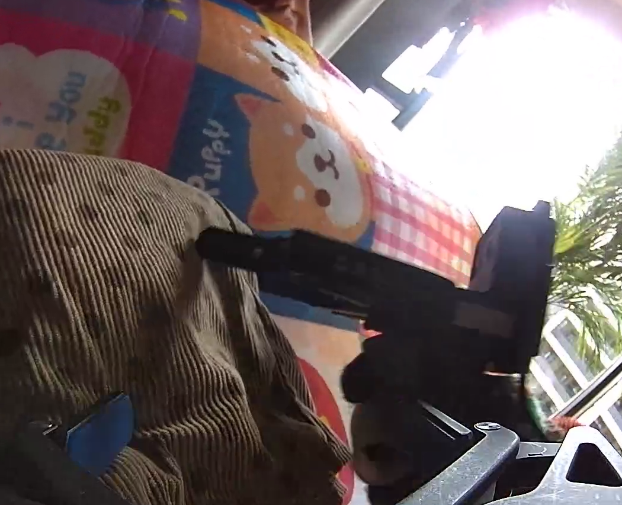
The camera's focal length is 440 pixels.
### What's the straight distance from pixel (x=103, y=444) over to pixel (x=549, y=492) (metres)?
It comes to 0.108 m.

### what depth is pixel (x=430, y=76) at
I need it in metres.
Close to 2.571 m.

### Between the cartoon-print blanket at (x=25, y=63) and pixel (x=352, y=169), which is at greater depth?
Pixel (x=352, y=169) is deeper.

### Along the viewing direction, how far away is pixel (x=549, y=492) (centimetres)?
Roughly 6.6 cm from the viewpoint.

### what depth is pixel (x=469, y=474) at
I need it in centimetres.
Roughly 7.7 cm from the viewpoint.

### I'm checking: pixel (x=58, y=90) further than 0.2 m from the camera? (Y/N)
Y

